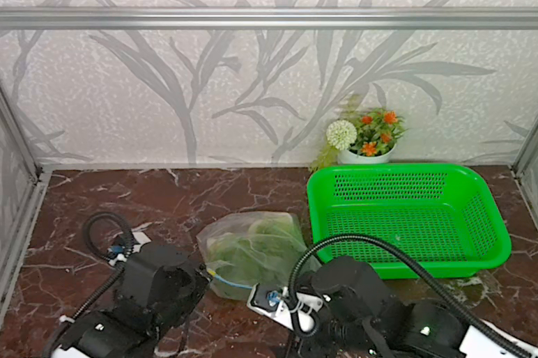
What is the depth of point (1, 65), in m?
1.047
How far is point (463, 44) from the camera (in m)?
1.038
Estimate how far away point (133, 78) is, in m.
1.082
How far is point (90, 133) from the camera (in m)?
1.190
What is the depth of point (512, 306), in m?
0.995
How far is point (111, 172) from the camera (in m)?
1.238
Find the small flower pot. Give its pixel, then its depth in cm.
(346, 156), 110.5 cm
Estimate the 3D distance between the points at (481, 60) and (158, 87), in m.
0.677
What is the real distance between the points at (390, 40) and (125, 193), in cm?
66.4
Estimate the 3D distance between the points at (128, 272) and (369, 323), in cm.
27.3
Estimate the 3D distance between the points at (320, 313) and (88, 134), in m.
0.786
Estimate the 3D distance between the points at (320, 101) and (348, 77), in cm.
8.1
